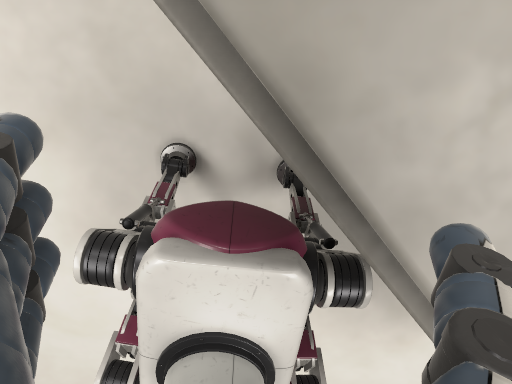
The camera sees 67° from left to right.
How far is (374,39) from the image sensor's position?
0.179m

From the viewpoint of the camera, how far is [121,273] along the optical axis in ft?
1.974

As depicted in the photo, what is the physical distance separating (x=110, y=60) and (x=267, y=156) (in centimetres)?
46.2

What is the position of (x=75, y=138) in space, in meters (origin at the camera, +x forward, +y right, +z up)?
(1.029, -0.485, 0.144)

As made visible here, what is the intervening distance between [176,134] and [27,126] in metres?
0.932

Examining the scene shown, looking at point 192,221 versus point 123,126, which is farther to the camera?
point 123,126

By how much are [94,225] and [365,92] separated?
112.7cm

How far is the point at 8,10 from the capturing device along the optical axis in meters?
0.878

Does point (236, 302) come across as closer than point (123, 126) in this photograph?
Yes

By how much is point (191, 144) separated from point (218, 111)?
0.120 metres

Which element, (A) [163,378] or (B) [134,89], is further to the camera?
(B) [134,89]

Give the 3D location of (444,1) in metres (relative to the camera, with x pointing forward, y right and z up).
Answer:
(0.171, 0.084, 0.085)

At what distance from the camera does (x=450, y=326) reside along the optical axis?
88 mm

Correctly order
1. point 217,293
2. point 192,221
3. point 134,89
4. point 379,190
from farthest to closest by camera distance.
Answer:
point 134,89, point 192,221, point 217,293, point 379,190

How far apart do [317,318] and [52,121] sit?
1.045 m

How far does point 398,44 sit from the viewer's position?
0.590ft

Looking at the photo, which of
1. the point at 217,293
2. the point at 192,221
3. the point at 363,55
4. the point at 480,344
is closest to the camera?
the point at 480,344

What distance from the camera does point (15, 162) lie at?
0.326 feet

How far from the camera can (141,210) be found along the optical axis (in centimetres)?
76.4

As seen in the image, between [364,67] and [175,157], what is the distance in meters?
0.870

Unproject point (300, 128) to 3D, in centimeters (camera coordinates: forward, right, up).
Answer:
(20.4, 2.4, 3.4)

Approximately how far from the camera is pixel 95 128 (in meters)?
1.016

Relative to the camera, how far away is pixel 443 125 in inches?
7.84
